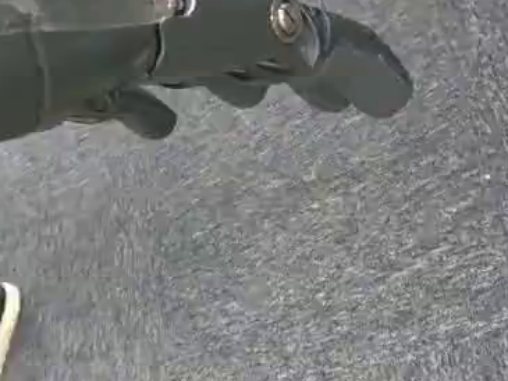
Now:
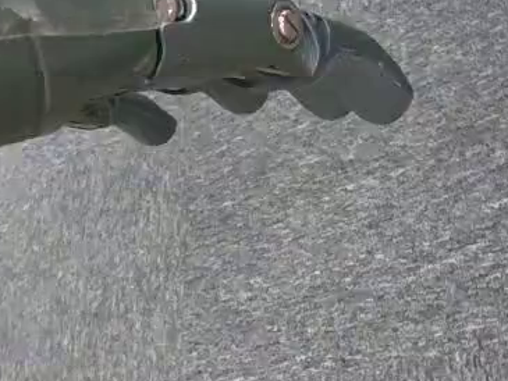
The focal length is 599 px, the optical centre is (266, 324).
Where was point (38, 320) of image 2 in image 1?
[21, 367]
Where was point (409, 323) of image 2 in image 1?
[384, 330]
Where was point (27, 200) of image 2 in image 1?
[1, 251]
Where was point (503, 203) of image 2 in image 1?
[460, 207]
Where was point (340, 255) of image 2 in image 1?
[311, 272]
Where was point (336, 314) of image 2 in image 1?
[312, 330]
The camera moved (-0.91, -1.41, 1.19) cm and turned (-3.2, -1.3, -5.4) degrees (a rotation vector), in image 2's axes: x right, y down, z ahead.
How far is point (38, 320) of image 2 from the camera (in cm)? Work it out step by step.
Match in image 1: (21, 367)
Lens distortion: small
Without the rotation = (21, 367) rotated by (3.2, 1.3, 5.4) degrees = (36, 311)
Disparity in y = 311 - 320 = -9 px, too small to triangulate
Depth by eye: about 98.0 cm
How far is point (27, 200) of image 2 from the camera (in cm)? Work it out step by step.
Match in image 1: (1, 251)
Lens distortion: small
Without the rotation = (1, 251) rotated by (3.2, 1.3, 5.4) degrees = (24, 194)
Disparity in y = 194 - 200 = -6 px, too small to triangulate
Depth by eye: about 109.3 cm
